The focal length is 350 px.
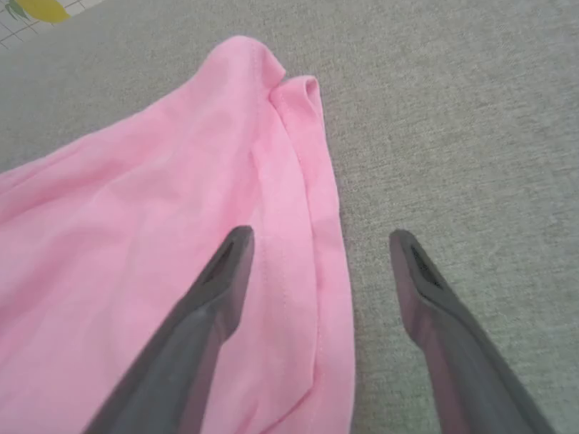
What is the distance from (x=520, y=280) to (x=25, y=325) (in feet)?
0.623

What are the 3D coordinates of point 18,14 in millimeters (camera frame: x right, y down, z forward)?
(-609, -455, 788)

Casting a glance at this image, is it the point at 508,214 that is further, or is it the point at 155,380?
the point at 508,214

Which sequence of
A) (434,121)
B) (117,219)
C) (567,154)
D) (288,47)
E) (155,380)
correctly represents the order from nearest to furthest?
(155,380) → (567,154) → (434,121) → (117,219) → (288,47)

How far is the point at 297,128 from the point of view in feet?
0.481

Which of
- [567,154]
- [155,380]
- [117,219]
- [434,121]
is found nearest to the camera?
[155,380]

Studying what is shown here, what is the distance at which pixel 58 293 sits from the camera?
154 millimetres

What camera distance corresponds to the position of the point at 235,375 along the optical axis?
116 mm

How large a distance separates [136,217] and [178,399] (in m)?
0.107

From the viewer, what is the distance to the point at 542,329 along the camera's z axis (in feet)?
0.326

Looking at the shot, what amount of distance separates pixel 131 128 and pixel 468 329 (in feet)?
0.533

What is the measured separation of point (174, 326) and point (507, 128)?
0.126 m

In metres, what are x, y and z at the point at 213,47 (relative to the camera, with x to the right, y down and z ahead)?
(-0.044, -0.100, 0.207)

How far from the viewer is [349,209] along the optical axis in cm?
13.3

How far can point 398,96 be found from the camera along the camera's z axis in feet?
0.476

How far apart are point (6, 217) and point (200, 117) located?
11.7cm

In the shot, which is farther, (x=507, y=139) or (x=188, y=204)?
(x=188, y=204)

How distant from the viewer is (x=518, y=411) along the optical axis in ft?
0.183

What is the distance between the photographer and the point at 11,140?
0.801ft

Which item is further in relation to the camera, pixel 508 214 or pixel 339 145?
pixel 339 145

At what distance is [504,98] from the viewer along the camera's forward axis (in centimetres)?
12.7

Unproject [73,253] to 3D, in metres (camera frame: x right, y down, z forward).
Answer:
(-0.093, 0.016, 0.157)

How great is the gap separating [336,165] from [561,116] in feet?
0.269
